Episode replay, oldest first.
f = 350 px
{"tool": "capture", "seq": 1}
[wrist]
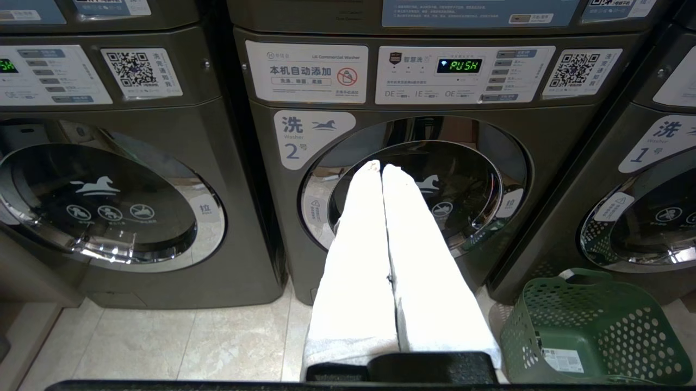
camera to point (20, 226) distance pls It's about 893 mm away.
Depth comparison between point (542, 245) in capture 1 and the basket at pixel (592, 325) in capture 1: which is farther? The basket at pixel (592, 325) in capture 1 is further.
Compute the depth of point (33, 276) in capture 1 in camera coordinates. Looks like 1127 mm.
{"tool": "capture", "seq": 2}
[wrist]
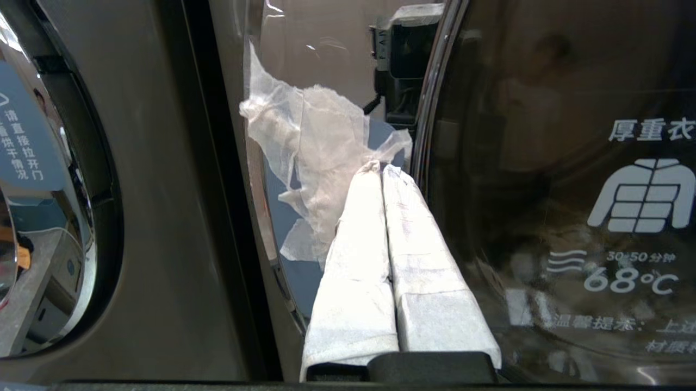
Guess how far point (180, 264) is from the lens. Looks like 352 mm.
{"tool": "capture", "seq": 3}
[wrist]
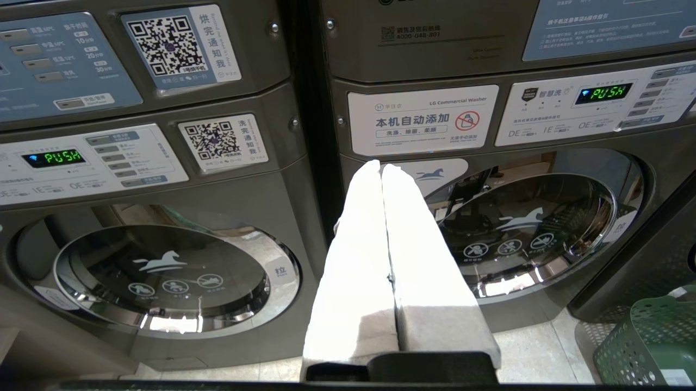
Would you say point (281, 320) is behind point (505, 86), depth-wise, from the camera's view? yep
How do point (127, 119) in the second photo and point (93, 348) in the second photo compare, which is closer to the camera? The closer one is point (127, 119) in the second photo.
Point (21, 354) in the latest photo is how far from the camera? About 1033 mm from the camera.
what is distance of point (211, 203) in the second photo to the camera Somewhere near 348 mm.
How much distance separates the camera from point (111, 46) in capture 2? Somewhere near 283 mm.
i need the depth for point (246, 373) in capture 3 1181 mm.
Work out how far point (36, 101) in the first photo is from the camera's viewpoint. 610 mm.
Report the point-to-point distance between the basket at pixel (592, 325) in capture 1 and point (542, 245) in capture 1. Approximately 425 mm.
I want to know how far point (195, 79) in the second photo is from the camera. I'd estimate 310 mm.
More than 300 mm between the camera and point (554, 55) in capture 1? yep
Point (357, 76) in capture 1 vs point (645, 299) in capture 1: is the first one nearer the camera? yep
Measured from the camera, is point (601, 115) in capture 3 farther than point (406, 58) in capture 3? yep
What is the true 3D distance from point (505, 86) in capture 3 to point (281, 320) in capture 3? 792 mm
